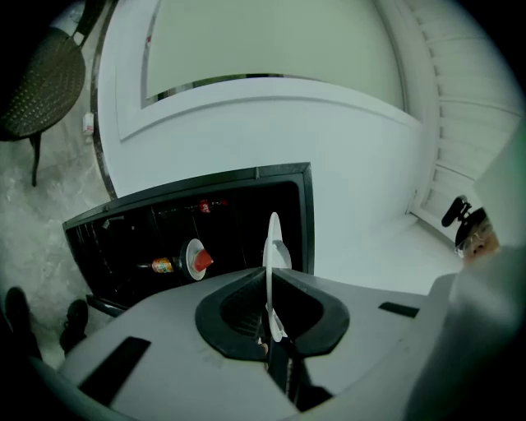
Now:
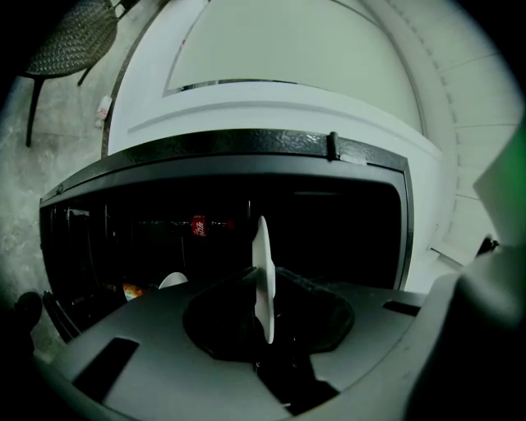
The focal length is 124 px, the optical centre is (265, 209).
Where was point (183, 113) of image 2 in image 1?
[169, 119]
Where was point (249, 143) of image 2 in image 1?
[224, 178]
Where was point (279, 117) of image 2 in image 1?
[250, 110]
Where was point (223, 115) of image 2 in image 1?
[202, 116]
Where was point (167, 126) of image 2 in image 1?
[157, 132]
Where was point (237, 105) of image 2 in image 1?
[213, 106]
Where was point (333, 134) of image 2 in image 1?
[256, 167]
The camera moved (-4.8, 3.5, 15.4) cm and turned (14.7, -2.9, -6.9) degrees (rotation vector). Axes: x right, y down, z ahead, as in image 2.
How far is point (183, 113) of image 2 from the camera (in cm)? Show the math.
In image 1: (169, 119)
Lens distortion: too large to triangulate
Depth by eye: about 34.6 cm
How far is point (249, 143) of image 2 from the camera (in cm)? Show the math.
In image 1: (224, 178)
Lens distortion: small
Corrected for the turn = (224, 178) rotated by (-14.7, 2.9, 6.9) degrees = (234, 207)
Parallax in y = 207 - 143 = 64 px
Pixels from centre = 207 - 209 = -2 px
Depth = (focal length * move down - pixels from centre * move ahead) / parallax = (124 * 3.5 - (-2) * 15.4) / 64 = (434 - (-30.8)) / 64 = 464.8 / 64 = 7.3 cm
